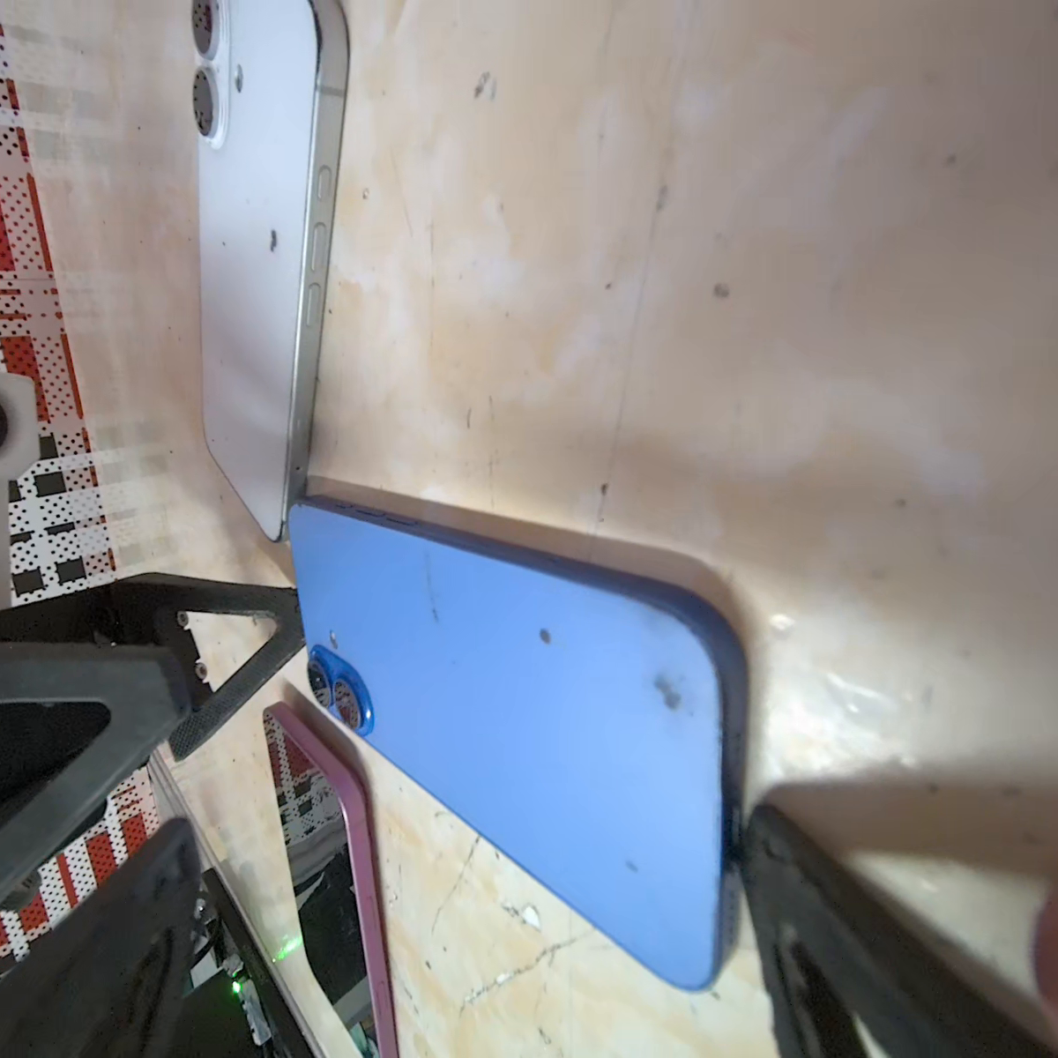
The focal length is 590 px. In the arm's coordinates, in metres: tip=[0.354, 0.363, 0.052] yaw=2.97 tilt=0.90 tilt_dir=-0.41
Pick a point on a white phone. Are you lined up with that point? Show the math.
White phone: at (269, 85)
Where the gripper would land if lowered straight down: (578, 768)
Error right in the picture ≈ -0.098 m
Error up in the picture ≈ 0.129 m
Picture right, in the arm's axes = (cos(yaw), sin(yaw)) = (cos(2.97), sin(2.97)) = (-0.985, 0.171)
Picture up, in the arm's axes = (-sin(yaw), cos(yaw)) = (-0.171, -0.985)
Move = error right × picture right + error up × picture up = -0.098 × (-0.985, 0.171) + 0.129 × (-0.171, -0.985) = (0.074, -0.144) m
Goal = tip + move = (0.354, 0.363) + (0.074, -0.144) = (0.428, 0.219) m
Distance to move = √(0.074² + (-0.144)²) = 0.162 m
Lined up (within 0.02 m)? 0.162 ≥ 0.02, so no
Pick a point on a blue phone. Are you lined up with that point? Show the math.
Blue phone: at (546, 681)
Where the gripper would land if lowered straight down: (578, 768)
Error right in the picture ≈ -0.008 m
Error up in the picture ≈ 0.014 m
Picture right, in the arm's axes = (cos(yaw), sin(yaw)) = (cos(2.97), sin(2.97)) = (-0.985, 0.171)
Picture up, in the arm's axes = (-sin(yaw), cos(yaw)) = (-0.171, -0.985)
Move = error right × picture right + error up × picture up = -0.008 × (-0.985, 0.171) + 0.014 × (-0.171, -0.985) = (0.005, -0.015) m
Goal = tip + move = (0.354, 0.363) + (0.005, -0.015) = (0.359, 0.348) m
Distance to move = √(0.005² + (-0.015)²) = 0.016 m
Lined up (within 0.02 m)? 0.016 < 0.02, so yes
